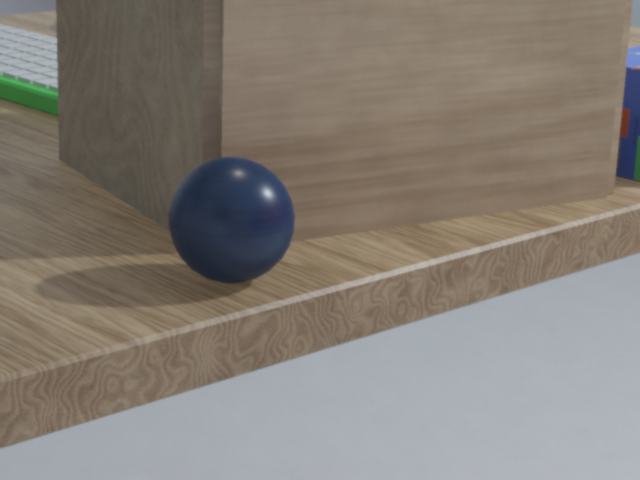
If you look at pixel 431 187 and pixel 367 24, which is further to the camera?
pixel 431 187

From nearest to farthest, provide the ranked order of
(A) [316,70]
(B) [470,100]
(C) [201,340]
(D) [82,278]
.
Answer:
1. (C) [201,340]
2. (D) [82,278]
3. (A) [316,70]
4. (B) [470,100]

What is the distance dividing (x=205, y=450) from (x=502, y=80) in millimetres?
1427

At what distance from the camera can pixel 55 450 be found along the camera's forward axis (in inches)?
82.03

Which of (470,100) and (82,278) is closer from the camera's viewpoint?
(82,278)

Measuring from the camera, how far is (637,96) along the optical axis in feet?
2.752

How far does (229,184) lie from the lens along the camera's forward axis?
2.048 ft

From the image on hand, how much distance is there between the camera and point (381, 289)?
0.673 m

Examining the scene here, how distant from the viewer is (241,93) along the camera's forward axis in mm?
677

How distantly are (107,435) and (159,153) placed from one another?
147.1 centimetres

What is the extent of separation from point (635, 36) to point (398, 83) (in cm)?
71.1

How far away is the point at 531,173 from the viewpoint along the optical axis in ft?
2.564

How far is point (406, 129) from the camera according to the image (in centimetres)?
73.1

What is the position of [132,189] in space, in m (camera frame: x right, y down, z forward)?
(-0.099, -0.027, 0.760)

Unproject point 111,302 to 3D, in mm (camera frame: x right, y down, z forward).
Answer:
(-90, 27, 623)

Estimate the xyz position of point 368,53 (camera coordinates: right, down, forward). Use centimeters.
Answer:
(2.4, -9.2, 70.7)

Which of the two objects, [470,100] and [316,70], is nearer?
[316,70]

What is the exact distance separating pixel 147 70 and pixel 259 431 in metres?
1.492

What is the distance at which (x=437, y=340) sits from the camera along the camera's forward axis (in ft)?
8.379

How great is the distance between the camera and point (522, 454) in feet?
6.969

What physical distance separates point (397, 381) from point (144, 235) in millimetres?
1684

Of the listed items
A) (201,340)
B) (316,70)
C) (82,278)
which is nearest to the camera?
(201,340)

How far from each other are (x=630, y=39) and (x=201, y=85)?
775 millimetres
